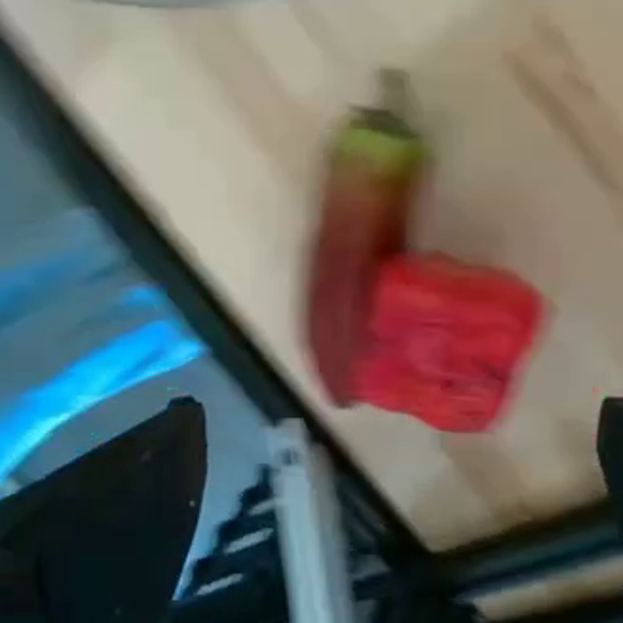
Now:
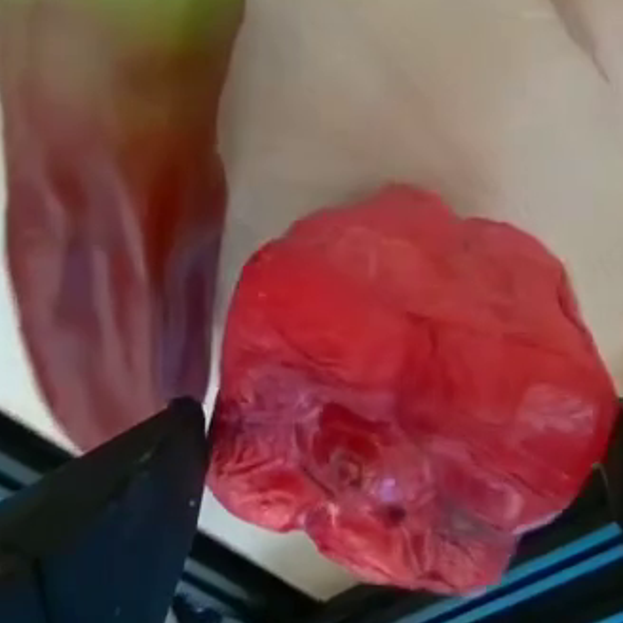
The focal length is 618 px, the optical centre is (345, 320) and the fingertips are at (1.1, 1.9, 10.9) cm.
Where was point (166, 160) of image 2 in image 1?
[379, 222]
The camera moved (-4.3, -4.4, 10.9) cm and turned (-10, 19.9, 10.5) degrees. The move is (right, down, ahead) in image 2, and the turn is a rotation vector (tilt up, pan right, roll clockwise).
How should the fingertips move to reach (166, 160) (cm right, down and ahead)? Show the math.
Match in image 1: (379, 222)
Lens distortion: small
Without the rotation = (379, 222) rotated by (10, -19.9, -10.5) degrees = (125, 115)
Disparity in y = 115 - 160 = -45 px
Pixels from centre = 115 - 320 = -205 px
Depth = (focal length * move down - pixels from centre * move ahead) / disparity = (618 * (-4.4) - (-205) * 10.9) / (-45) = (-2719.2 - (-2234.5)) / (-45) = -484.7 / (-45) = 10.8 cm
Right of the camera = (x - centre x) * depth / focal length = (166 - 345) * 10.8 / 618 = -3.1 cm
Down from the camera = (y - centre y) * depth / focal length = (160 - 320) * 10.8 / 618 = -2.8 cm
From the fingertips = (right, down, depth) - fingertips = (-3.1, -2.8, 10.8) - (1.1, 1.9, 10.9) = (-4.2, -4.7, -0.1) cm
Is that point where the fingertips would close? no
